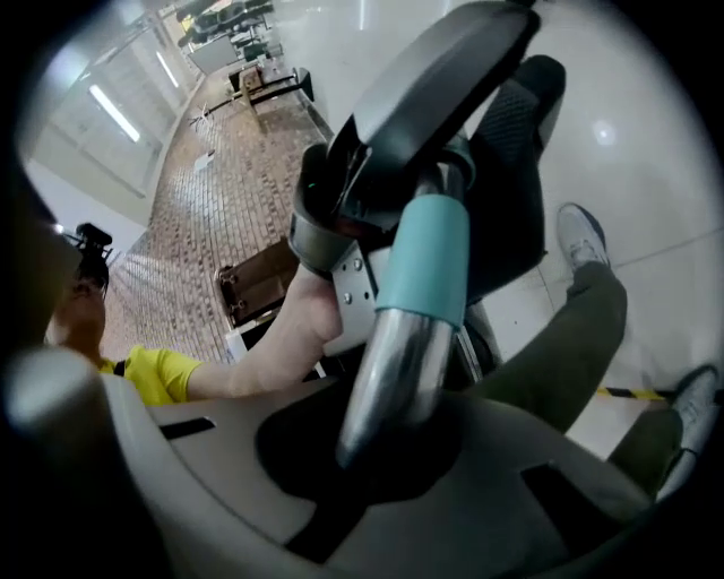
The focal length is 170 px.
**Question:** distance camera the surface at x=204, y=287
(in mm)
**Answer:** 975

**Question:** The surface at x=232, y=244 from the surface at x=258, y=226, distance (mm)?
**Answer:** 232

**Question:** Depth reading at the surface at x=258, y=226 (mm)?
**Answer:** 1041

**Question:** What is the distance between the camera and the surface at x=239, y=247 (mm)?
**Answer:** 1019

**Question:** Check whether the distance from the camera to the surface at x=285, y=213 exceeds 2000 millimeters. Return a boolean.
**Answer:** False

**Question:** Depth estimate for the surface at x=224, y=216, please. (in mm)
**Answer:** 1024

